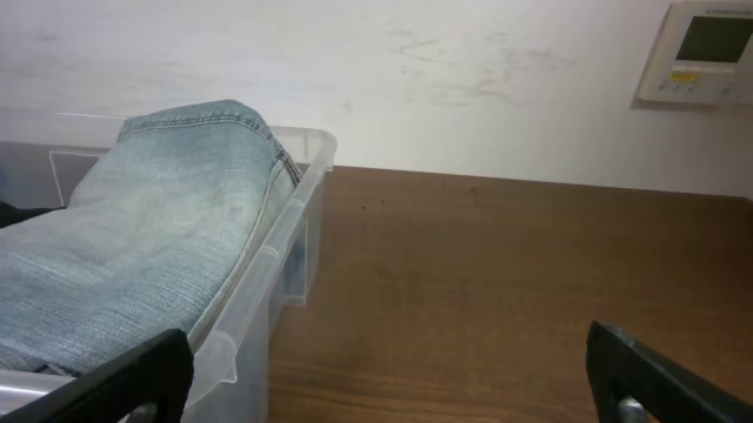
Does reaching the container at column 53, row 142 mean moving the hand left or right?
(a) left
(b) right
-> (a)
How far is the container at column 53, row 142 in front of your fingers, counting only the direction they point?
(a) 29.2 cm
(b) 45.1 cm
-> (a)
